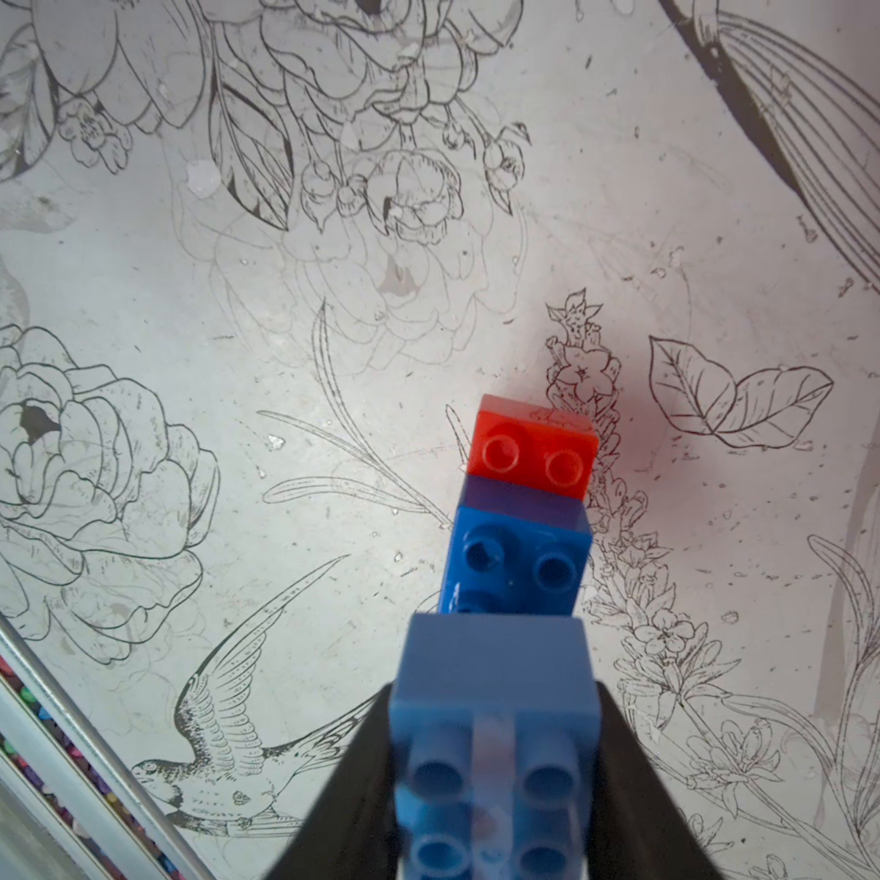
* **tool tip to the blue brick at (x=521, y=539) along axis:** 2.7 centimeters
